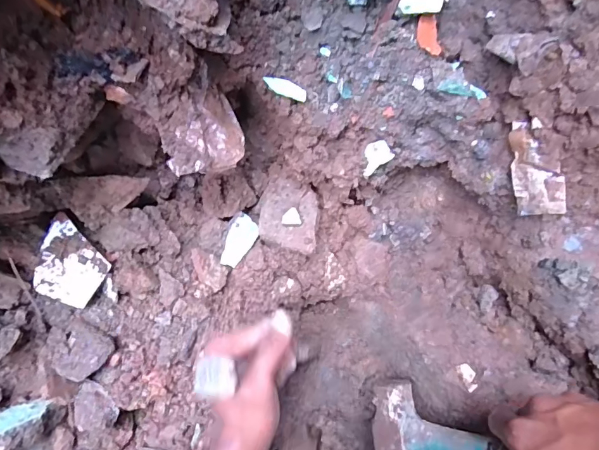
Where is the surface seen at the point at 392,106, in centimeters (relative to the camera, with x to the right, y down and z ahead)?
(8.8, -11.2, 41.1)

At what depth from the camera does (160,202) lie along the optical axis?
0.467 metres

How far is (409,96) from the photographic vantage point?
0.407 m

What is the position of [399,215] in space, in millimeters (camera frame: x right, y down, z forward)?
(111, -10, 481)

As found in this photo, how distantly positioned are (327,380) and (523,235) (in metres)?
0.266

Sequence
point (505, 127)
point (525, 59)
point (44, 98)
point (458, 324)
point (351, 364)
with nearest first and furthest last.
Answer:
point (44, 98)
point (525, 59)
point (505, 127)
point (458, 324)
point (351, 364)

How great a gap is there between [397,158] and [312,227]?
0.111 metres

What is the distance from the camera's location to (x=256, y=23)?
373 mm

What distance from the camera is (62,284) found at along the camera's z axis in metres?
0.401

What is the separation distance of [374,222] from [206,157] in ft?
0.681

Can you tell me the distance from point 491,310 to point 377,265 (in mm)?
122

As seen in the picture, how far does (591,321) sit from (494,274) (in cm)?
8.9

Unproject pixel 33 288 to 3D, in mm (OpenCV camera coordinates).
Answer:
(-243, 58, 398)

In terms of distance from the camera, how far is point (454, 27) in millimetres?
399

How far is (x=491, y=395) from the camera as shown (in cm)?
42.3

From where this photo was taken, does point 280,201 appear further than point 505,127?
Yes

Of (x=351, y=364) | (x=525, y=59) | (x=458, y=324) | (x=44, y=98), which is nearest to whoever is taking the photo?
(x=44, y=98)

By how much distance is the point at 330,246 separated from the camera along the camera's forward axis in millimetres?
483

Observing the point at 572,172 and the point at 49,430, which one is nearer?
the point at 572,172

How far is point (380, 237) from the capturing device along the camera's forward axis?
48.2 cm

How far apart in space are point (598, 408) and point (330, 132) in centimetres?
28.7

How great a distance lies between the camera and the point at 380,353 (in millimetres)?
498

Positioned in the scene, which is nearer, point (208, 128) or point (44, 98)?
point (44, 98)
